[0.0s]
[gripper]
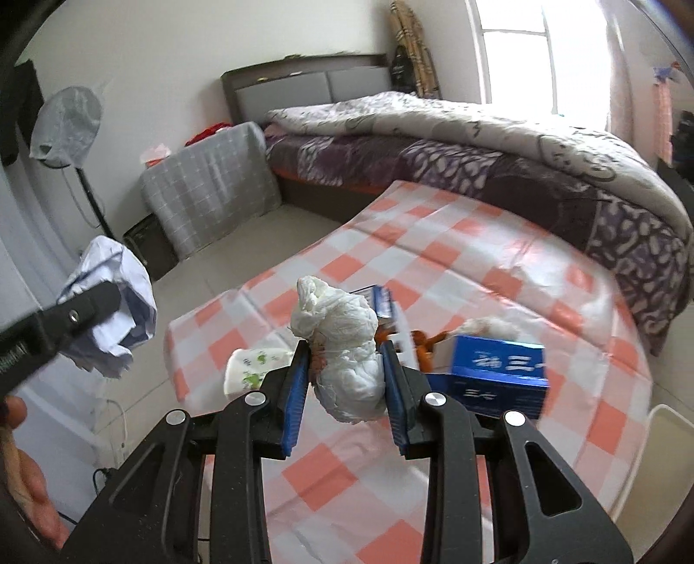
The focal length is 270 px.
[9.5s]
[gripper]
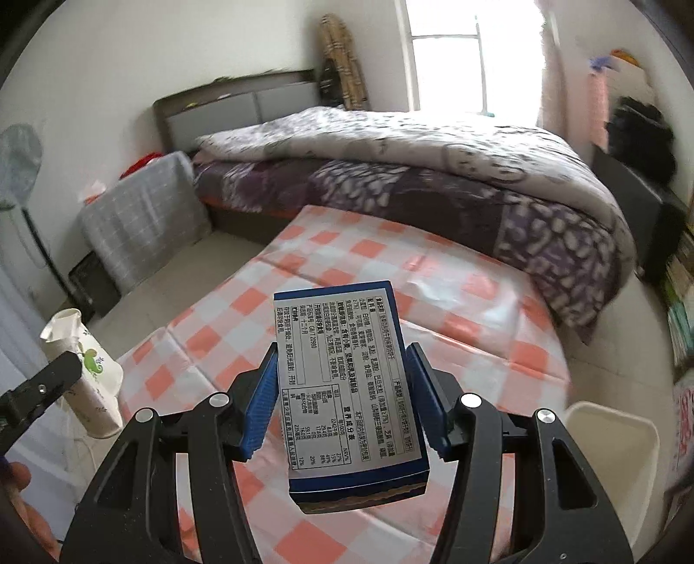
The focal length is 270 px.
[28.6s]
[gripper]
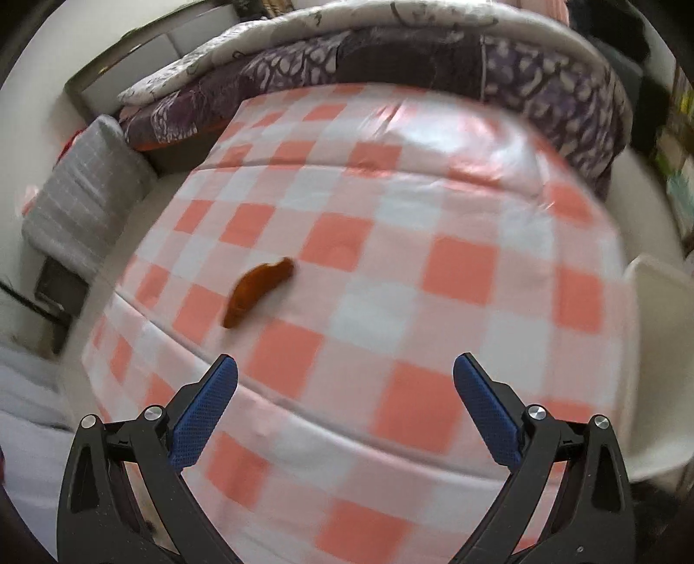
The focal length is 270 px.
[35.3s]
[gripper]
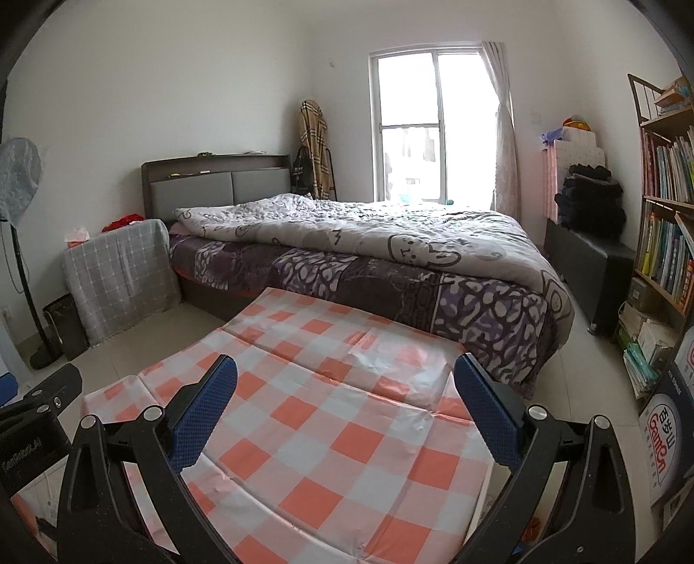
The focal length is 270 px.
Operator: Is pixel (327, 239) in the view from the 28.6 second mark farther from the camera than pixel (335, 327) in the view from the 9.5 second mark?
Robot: yes
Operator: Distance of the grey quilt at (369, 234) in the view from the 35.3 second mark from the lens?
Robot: roughly 79.1 cm
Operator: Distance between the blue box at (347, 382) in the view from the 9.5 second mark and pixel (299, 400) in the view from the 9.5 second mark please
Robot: roughly 2.1 cm
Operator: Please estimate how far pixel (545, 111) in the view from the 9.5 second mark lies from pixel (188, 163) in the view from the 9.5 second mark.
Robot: roughly 252.6 cm
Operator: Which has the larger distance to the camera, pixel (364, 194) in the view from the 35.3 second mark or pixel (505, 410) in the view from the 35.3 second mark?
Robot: pixel (364, 194) in the view from the 35.3 second mark
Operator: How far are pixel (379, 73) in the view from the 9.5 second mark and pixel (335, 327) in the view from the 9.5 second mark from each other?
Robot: roughly 294.1 cm
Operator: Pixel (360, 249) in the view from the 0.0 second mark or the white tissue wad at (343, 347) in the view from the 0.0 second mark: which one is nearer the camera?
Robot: the white tissue wad at (343, 347) in the view from the 0.0 second mark
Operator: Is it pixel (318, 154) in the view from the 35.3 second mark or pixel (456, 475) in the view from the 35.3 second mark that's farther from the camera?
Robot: pixel (318, 154) in the view from the 35.3 second mark
